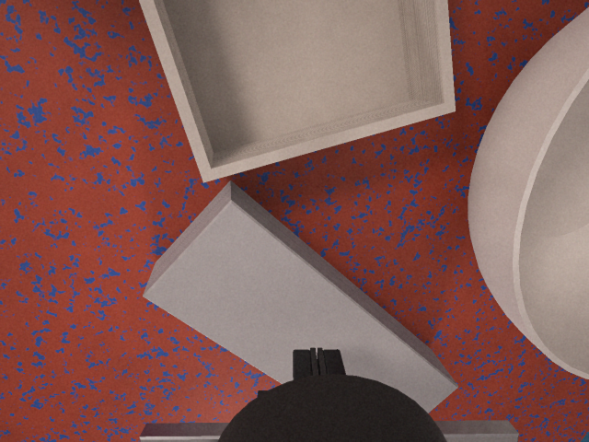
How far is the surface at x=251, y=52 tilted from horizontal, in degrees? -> 0°
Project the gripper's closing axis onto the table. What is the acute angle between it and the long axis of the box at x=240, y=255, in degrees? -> 44°
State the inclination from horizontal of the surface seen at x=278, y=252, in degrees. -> 0°
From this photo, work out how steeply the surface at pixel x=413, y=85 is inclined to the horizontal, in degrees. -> 90°
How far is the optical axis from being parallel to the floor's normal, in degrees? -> 23°
